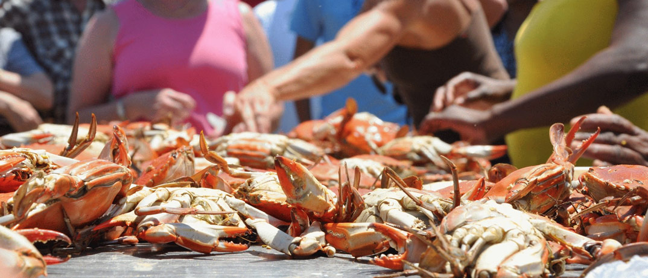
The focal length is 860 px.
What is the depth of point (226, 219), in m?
0.99
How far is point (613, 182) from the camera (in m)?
0.96
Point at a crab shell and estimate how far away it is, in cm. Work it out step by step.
Location: (70, 194)
Opposite edges: (14, 215), (130, 173)
Size in the image = √((130 − 14)² + (215 − 173)²) = 123 px
Physical size ≈ 13.0 cm
Depth = focal length × physical size ÷ size in the image = 860 × 13.0 ÷ 123 = 90.9 cm
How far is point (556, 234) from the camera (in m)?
0.90
